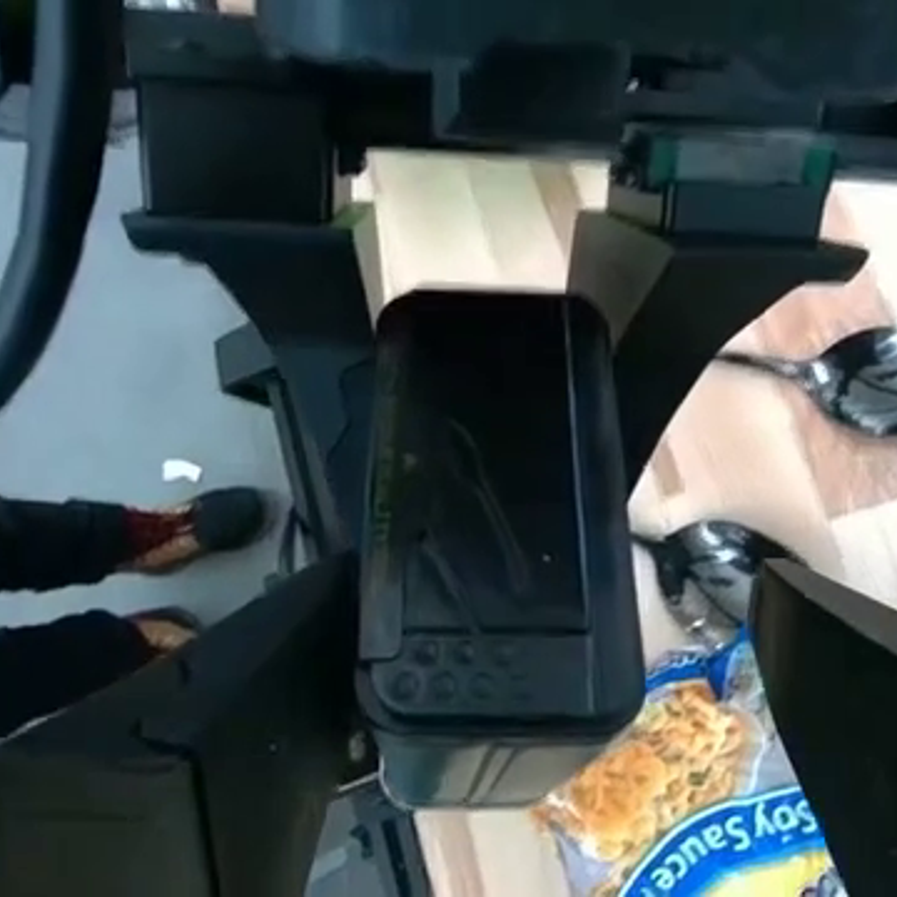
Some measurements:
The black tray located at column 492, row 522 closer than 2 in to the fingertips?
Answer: yes
